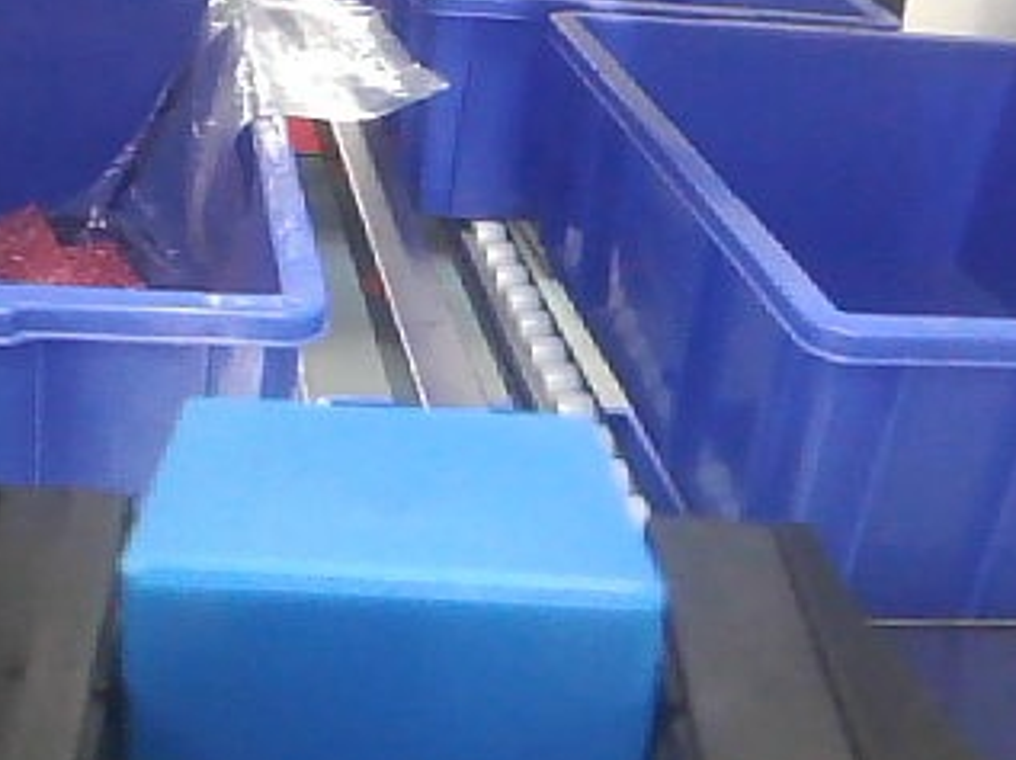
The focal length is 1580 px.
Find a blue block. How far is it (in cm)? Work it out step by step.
Position in the image: (395, 614)
Opposite edges: (128, 713), (647, 739)
Span in the image = √((647 − 128)² + (739 − 713)²) = 520 px
Real span ≈ 3.3 cm
Depth = focal length × real span ÷ span in the image = 1580 × 3.3 ÷ 520 = 10.0 cm
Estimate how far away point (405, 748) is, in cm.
10.1
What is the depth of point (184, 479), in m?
0.11
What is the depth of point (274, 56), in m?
0.87
